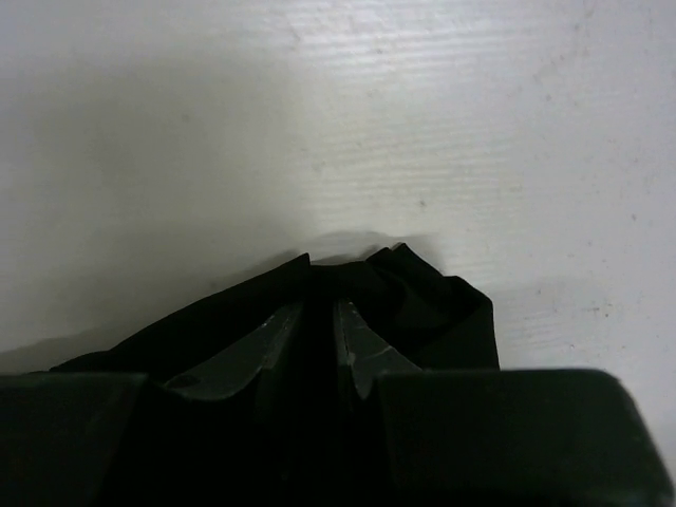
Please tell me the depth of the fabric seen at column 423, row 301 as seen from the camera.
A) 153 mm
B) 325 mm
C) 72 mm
A
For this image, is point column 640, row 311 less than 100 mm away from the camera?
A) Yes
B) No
B
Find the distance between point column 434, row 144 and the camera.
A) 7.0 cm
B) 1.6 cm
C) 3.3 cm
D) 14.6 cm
D
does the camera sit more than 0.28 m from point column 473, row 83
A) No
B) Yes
A
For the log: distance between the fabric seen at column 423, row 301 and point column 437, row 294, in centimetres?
0.7 cm
